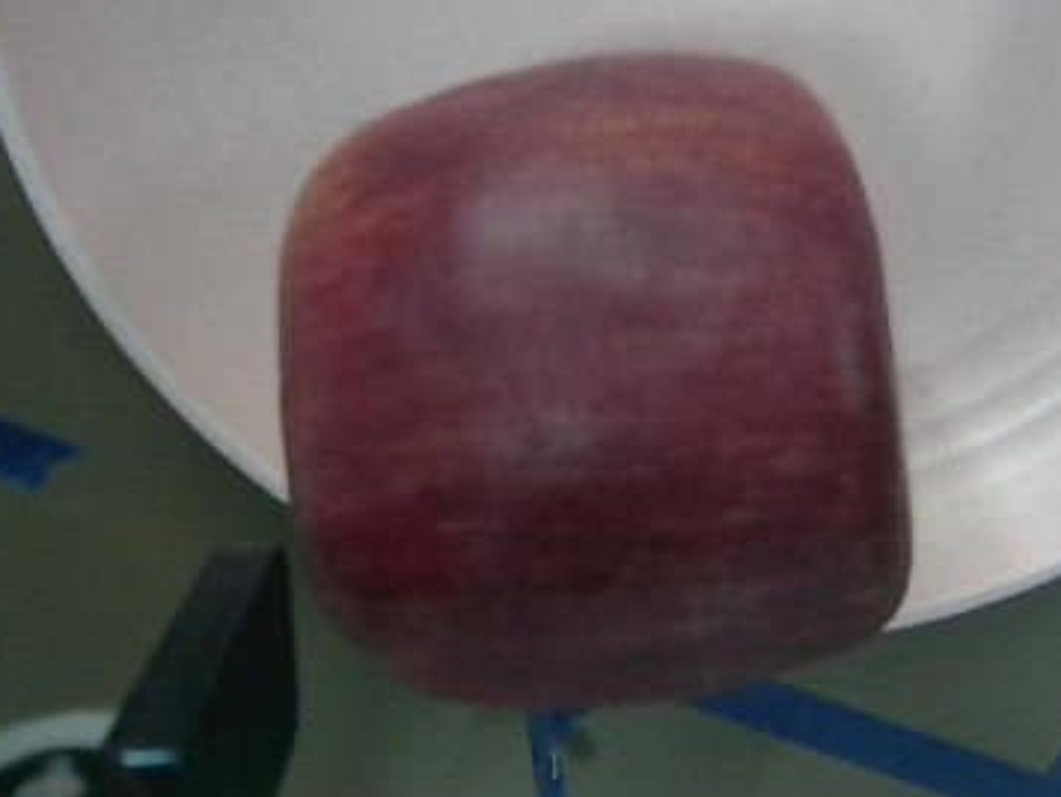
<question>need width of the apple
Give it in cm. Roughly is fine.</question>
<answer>The apple is roughly 6 cm across.</answer>
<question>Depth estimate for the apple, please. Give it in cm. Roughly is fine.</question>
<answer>The distance from the camera to the apple is 14 cm.</answer>
